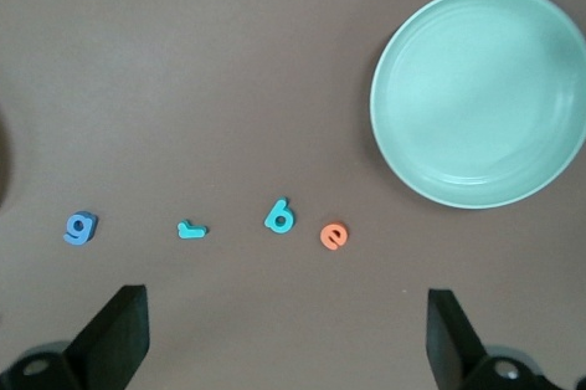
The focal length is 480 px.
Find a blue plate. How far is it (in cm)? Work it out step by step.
Location: (484, 91)
Edge pixels: (435, 0), (531, 192)
Span in the image = √((531 − 435)² + (192 − 0)²) = 215 px
Actual span ≈ 19.7 cm
Distance = focal length × actual span ÷ span in the image = 480 × 19.7 ÷ 215 = 44.0 cm
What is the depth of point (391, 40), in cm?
40.8
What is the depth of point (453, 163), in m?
0.452
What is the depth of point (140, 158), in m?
0.460
